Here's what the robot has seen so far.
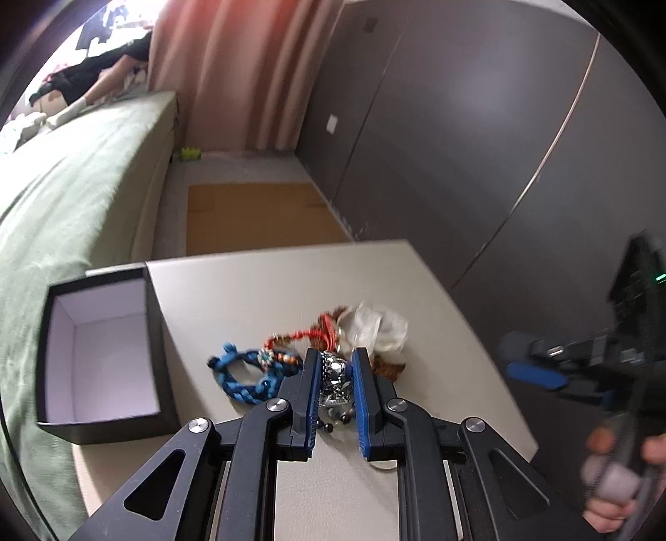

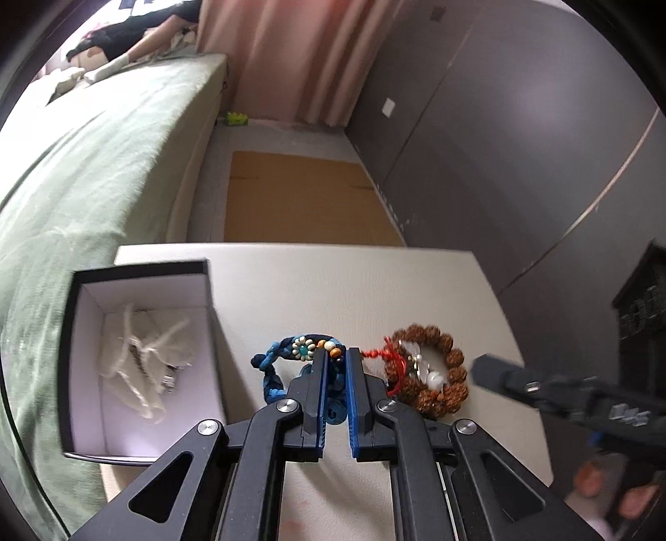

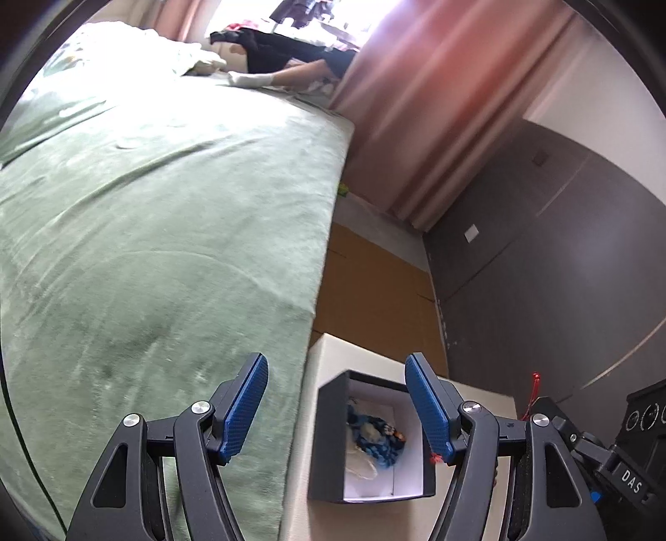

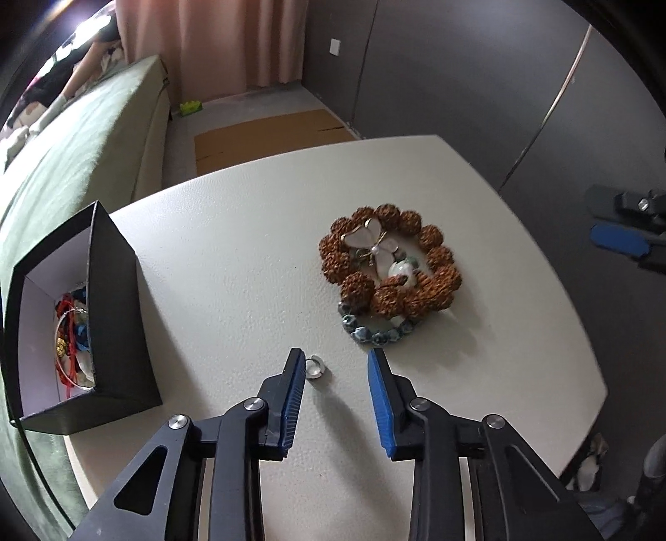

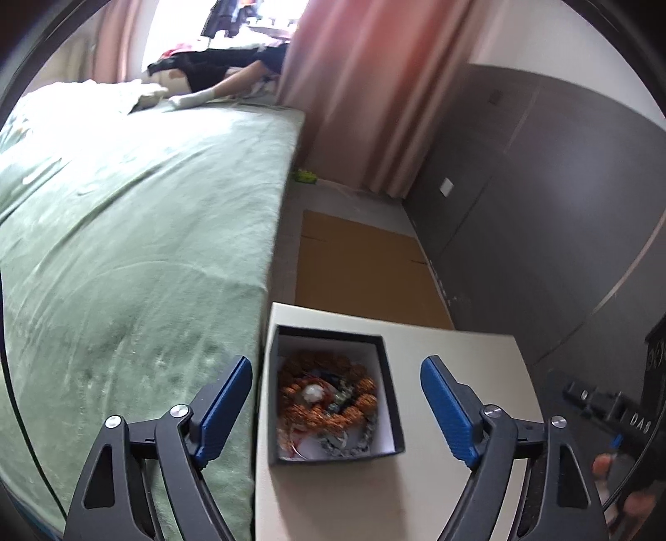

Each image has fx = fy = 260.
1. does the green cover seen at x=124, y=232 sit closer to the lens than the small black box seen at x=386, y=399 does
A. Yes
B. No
B
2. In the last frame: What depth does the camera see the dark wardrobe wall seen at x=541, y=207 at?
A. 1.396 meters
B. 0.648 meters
B
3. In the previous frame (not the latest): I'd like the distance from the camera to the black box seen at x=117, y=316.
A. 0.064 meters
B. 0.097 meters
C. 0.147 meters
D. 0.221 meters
B
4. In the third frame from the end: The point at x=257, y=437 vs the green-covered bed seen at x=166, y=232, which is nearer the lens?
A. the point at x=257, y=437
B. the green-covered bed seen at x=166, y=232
A
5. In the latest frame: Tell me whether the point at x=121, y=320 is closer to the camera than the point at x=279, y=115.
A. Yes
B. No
A
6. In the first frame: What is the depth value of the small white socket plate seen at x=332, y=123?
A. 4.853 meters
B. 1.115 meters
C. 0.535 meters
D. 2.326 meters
B
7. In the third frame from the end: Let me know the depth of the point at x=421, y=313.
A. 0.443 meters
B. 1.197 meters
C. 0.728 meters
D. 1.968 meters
B
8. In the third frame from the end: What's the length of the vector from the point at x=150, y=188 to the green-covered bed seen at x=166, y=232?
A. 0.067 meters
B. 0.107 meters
B
